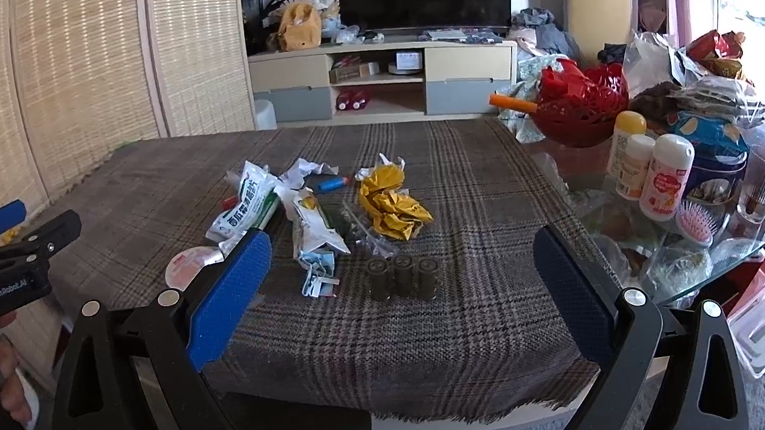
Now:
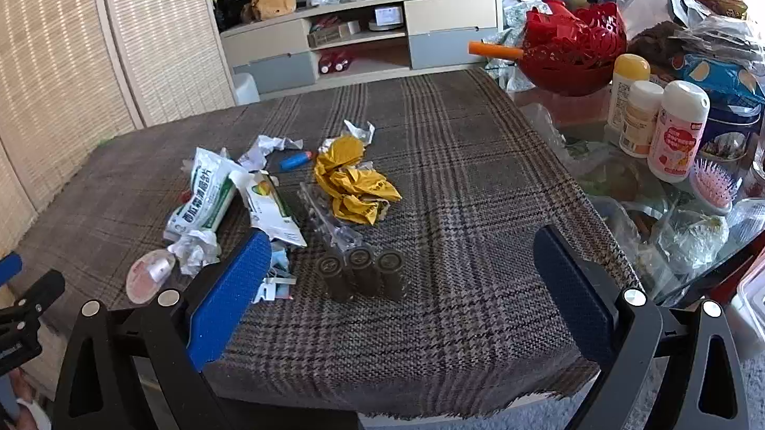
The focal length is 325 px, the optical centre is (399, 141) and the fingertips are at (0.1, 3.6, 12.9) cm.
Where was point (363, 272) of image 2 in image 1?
[404, 273]
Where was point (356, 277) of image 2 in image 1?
[395, 279]
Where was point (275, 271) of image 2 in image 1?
[319, 272]
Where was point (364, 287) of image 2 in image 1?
[401, 289]
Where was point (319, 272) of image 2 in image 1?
[360, 275]
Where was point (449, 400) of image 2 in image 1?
[462, 396]
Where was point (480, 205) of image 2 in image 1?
[496, 231]
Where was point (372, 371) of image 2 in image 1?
[407, 355]
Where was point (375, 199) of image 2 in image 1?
[411, 218]
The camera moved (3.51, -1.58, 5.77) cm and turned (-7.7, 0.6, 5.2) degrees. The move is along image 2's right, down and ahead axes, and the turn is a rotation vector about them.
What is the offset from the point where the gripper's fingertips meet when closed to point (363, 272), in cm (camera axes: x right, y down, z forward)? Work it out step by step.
Same point in image 1: (404, 273)
Lens distortion: small
Corrected for the turn = (404, 273) rotated by (7.7, -0.6, -5.2) degrees = (410, 224)
Shift in y = 224 − 272 = -48 px
Pixels from centre = 224 − 141 = 83 px
Depth = (focal length × move down − pixels from centre × move ahead) ÷ shift = (325 × (-1.58) − 83 × 5.77) ÷ (-48) = (-513.5 − 478.91) ÷ (-48) = -992.41 ÷ (-48) = 20.7 cm
Right of the camera ≈ -2.4 cm
Down from the camera ≈ 8.9 cm
From the fingertips = (right, down, depth) − fingertips = (-2.4, 8.9, 20.7) − (0.1, 3.6, 12.9) = (-2.5, 5.3, 7.8) cm
Between the fingers? no
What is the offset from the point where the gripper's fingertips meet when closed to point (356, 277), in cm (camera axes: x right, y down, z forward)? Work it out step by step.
Same point in image 1: (395, 279)
Lens distortion: small
Corrected for the turn = (395, 279) rotated by (7.7, -0.6, -5.2) degrees = (402, 230)
Shift in y = 230 − 277 = -47 px
Pixels from centre = 230 − 141 = 89 px
Depth = (focal length × move down − pixels from centre × move ahead) ÷ shift = (325 × (-1.58) − 89 × 5.77) ÷ (-47) = (-513.5 − 513.53) ÷ (-47) = -1027.03 ÷ (-47) = 21.9 cm
Right of the camera ≈ -3.2 cm
Down from the camera ≈ 9.8 cm
From the fingertips = (right, down, depth) − fingertips = (-3.2, 9.8, 21.9) − (0.1, 3.6, 12.9) = (-3.3, 6.2, 9.0) cm
Between the fingers? no
